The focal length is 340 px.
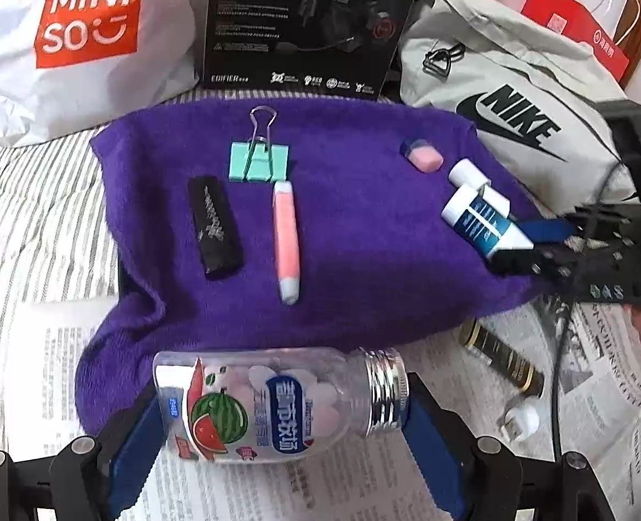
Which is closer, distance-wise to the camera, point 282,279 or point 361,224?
point 282,279

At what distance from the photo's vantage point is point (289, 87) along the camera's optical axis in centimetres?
34.4

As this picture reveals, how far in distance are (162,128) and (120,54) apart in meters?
0.08

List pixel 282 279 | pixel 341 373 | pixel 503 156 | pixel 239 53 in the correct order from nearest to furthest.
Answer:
pixel 341 373
pixel 282 279
pixel 239 53
pixel 503 156

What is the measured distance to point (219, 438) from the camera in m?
0.09

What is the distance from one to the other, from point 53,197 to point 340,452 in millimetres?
264

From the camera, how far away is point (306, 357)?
10.0 cm

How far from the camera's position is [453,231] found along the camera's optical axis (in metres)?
0.26

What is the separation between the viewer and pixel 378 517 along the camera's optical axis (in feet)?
0.42

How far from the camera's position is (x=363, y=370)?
10.1 centimetres

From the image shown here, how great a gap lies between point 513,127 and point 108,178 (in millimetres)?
397

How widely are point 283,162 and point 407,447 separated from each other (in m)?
0.20

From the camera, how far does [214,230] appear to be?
0.19 meters

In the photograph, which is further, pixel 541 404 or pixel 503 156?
pixel 503 156

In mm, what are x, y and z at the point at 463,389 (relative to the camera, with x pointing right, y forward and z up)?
(90, 183, -77)

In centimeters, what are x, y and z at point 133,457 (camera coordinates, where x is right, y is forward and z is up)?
(-4.7, 6.5, -5.0)

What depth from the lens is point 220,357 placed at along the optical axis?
94 mm

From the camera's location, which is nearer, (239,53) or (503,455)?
(503,455)

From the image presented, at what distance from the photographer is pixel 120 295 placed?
0.13 meters

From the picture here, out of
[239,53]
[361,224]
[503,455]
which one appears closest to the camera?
[503,455]

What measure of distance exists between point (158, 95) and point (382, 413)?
323mm

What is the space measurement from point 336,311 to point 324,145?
0.526ft

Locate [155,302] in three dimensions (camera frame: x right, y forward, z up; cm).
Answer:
(-7.5, 13.9, -1.9)
